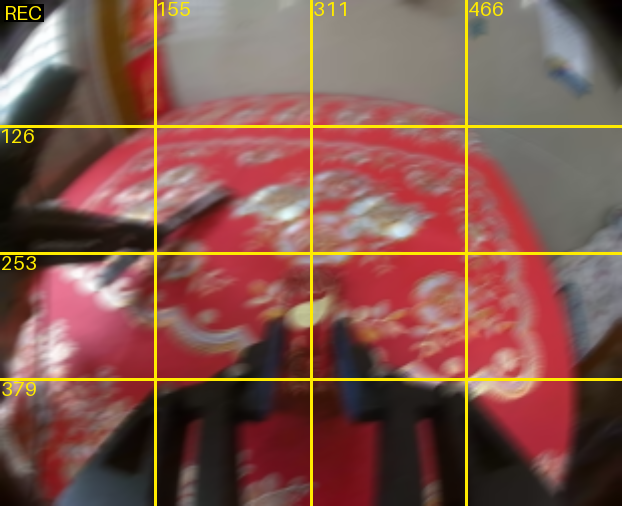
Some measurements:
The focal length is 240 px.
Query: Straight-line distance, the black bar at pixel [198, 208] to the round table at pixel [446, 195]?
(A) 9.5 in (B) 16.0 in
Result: A
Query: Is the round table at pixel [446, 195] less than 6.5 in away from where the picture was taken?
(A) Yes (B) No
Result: B
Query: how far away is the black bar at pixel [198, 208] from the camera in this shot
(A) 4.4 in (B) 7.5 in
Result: B
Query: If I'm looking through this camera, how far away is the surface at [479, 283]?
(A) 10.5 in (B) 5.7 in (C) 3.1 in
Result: B
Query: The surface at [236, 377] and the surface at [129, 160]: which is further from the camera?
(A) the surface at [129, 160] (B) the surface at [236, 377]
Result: A
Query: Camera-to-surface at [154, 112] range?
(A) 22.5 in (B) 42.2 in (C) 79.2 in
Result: A
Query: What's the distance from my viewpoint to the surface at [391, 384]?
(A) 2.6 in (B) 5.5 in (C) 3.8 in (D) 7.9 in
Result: A
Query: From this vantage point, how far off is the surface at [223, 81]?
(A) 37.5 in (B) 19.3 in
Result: B
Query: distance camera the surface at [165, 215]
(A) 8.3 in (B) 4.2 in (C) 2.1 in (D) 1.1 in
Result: A
